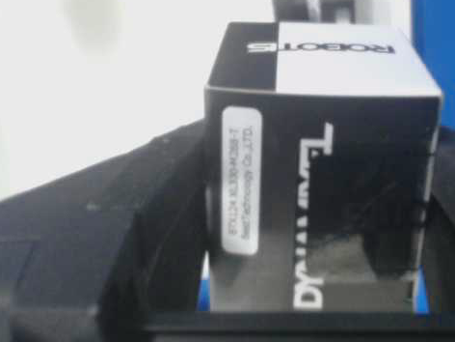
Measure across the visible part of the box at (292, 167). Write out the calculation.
True span ≈ 4.2 cm
Opposite edges: (207, 167), (432, 167)
Apparent span = 432 − 207 = 225 px
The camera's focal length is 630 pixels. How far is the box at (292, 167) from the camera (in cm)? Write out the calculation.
Depth = focal length × true span / apparent span = 630 × 4.2 / 225 = 11.8 cm
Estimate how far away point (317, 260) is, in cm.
12.2
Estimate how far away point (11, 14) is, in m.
0.398
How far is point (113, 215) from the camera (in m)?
0.088
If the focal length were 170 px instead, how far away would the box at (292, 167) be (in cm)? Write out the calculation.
Depth = focal length × true span / apparent span = 170 × 4.2 / 225 = 3.2 cm
